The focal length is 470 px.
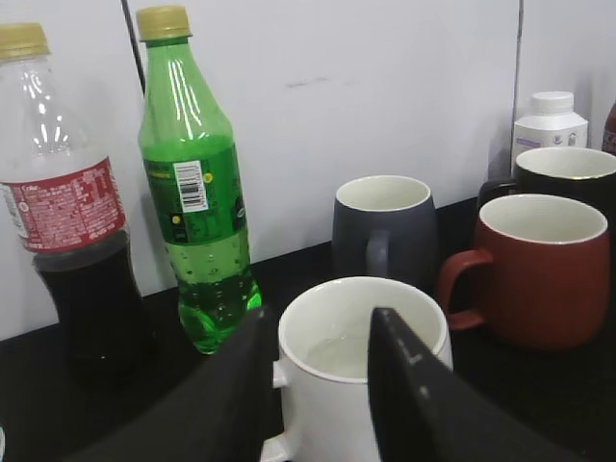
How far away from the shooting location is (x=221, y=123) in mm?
307

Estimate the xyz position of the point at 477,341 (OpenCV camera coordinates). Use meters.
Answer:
(0.120, 0.089, 0.336)

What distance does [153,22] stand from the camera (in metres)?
0.275

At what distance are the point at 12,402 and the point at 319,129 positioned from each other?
326 millimetres

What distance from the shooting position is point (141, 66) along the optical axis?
367mm

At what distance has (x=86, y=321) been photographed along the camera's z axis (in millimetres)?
317

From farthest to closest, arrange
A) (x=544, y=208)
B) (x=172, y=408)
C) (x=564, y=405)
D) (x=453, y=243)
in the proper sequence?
(x=453, y=243) > (x=544, y=208) > (x=564, y=405) > (x=172, y=408)

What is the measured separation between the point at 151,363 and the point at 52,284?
0.094 m

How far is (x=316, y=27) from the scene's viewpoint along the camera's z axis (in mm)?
419

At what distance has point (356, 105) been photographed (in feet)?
1.511

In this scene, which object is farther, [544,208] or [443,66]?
[443,66]

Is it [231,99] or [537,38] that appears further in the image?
[537,38]

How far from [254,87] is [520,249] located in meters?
0.250

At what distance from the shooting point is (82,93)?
1.176 ft

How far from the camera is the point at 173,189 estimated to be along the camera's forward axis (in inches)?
11.89

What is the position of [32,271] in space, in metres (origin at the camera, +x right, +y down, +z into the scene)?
(-0.224, 0.046, 0.389)

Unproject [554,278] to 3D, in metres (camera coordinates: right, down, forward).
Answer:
(0.154, 0.039, 0.297)

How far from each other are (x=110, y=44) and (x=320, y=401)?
11.72 inches

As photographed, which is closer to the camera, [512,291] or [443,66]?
[512,291]

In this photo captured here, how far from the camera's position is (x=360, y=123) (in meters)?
0.469

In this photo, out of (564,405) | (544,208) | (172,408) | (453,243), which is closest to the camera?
(172,408)

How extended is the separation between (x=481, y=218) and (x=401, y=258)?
0.064 meters

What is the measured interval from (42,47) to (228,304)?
0.200 meters
